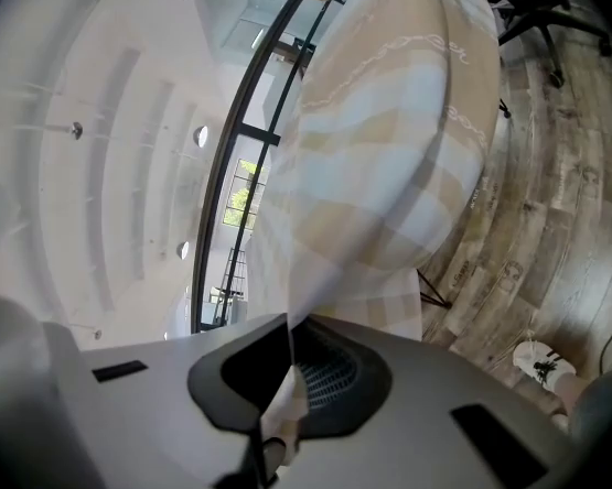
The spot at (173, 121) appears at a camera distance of 291 cm.
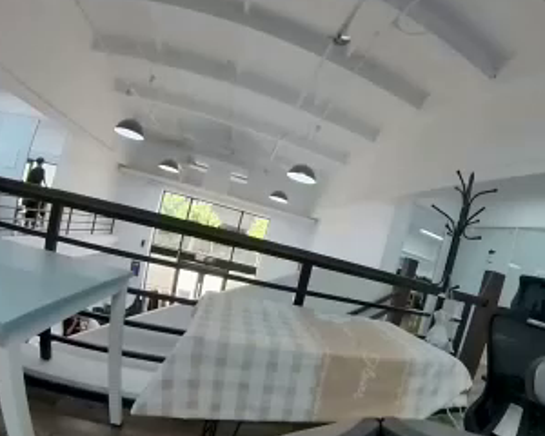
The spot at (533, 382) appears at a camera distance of 7 cm.
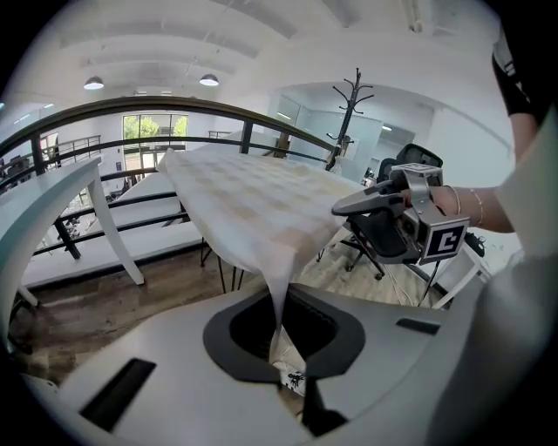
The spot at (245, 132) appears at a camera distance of 80 cm.
